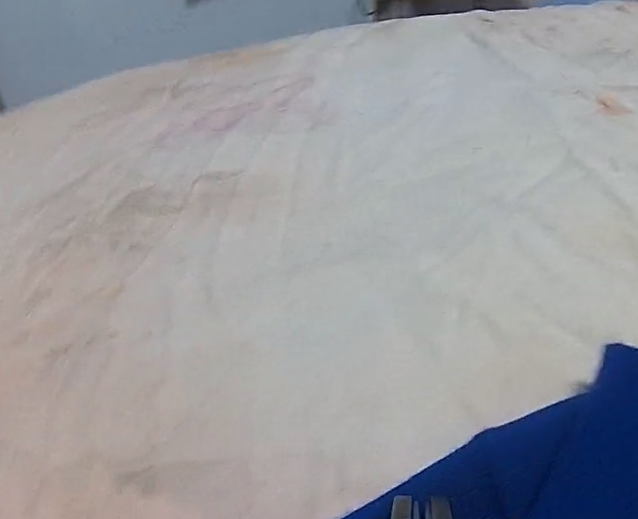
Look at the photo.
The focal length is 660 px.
the spot at <436, 466> distance from lens (meters) ... 0.161
est. distance the spot at <187, 177> to the spot at <433, 158> (meters) ... 0.125
closer: the spot at <231, 292> or the spot at <458, 39> ... spot at <231, 292>
measured depth of the spot at <187, 177> (meters) ... 0.334
